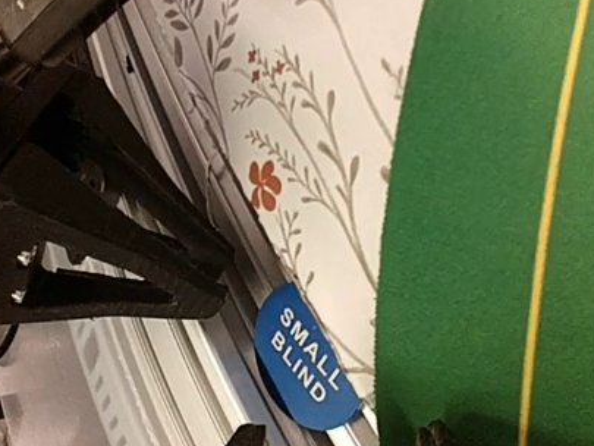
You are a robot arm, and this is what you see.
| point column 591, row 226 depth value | 8cm |
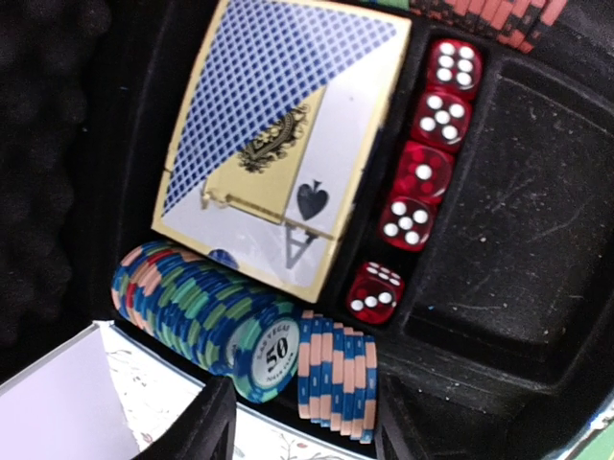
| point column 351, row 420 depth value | 8cm |
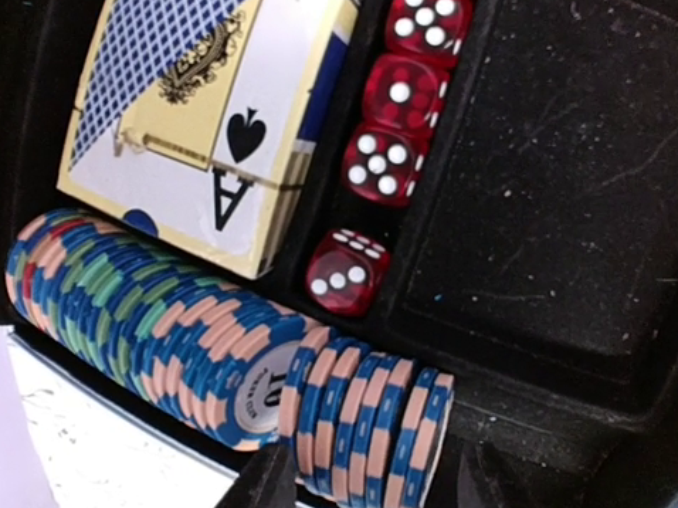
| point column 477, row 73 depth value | 10cm |
